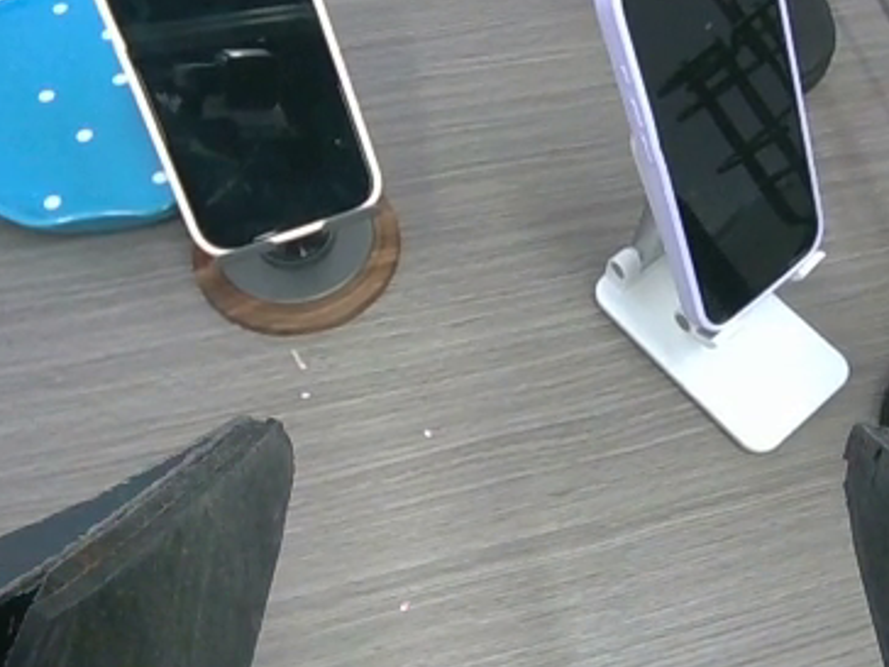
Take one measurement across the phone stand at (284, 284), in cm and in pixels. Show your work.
Real span ≈ 8.5 cm
Endpoints: (210, 303), (399, 255)
Apparent span = √((399 - 210)² + (303 - 255)²) = 195 px
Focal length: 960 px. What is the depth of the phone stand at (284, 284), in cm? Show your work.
Depth = focal length × real span / apparent span = 960 × 8.5 / 195 = 41.8 cm
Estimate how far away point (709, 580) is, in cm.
38.4
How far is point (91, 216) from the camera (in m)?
0.420
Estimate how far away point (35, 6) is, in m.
0.490
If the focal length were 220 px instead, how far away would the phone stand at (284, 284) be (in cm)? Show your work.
Depth = focal length × real span / apparent span = 220 × 8.5 / 195 = 9.6 cm
